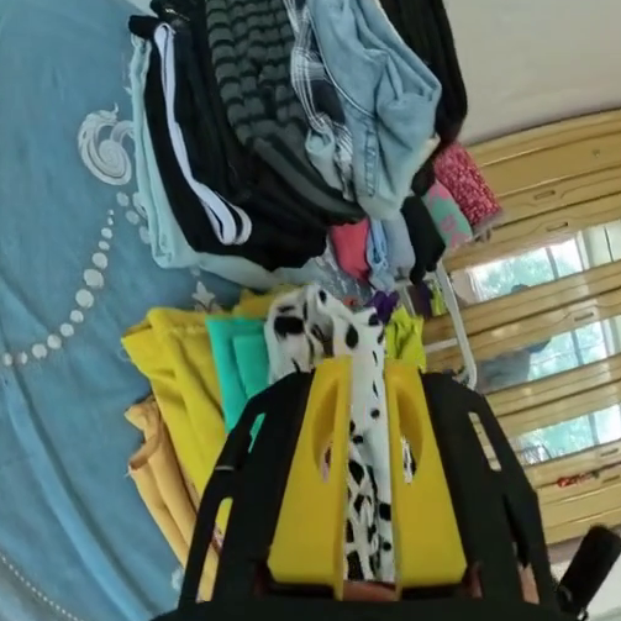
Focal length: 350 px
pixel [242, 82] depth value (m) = 0.36
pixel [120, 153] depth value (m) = 0.41
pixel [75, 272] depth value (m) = 0.31
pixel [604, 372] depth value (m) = 1.28
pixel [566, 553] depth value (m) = 1.24
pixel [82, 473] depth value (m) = 0.23
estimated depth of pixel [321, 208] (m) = 0.53
